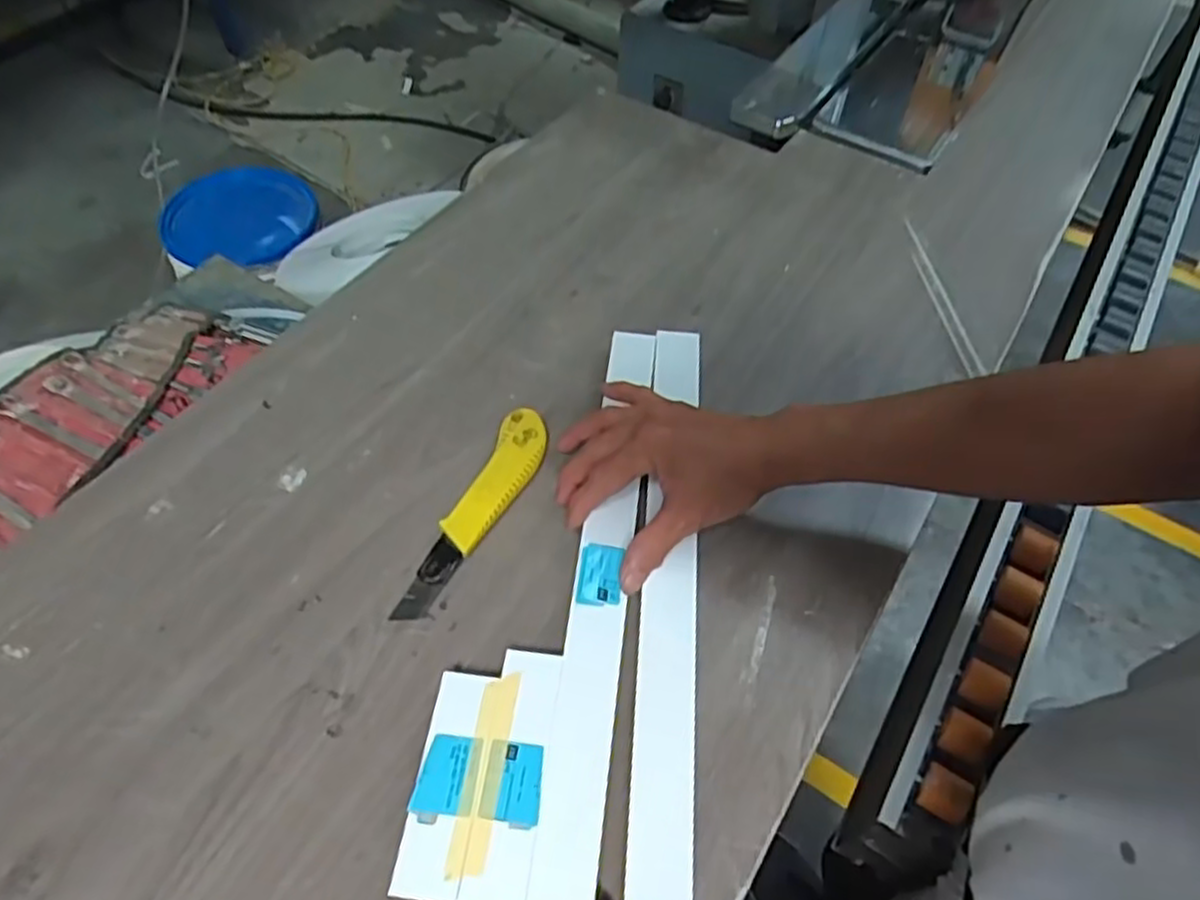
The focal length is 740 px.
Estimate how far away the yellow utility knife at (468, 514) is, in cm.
50.7
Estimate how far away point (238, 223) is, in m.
1.488
